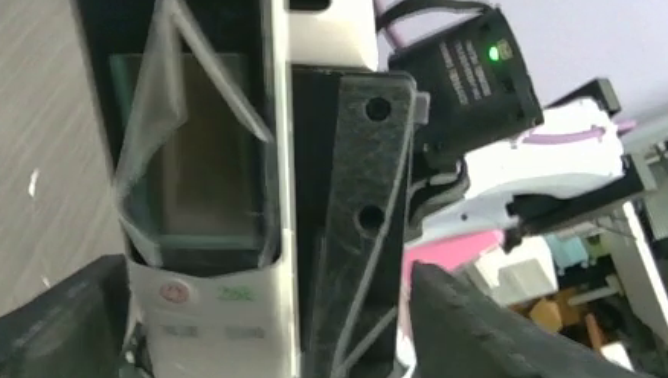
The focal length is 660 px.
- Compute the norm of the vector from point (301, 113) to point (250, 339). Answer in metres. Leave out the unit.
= 0.095
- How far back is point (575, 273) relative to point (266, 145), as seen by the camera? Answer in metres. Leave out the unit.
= 4.359
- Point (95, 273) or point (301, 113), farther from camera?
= point (301, 113)
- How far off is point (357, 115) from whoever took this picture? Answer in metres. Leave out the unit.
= 0.197
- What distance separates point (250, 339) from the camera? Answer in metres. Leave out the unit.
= 0.134
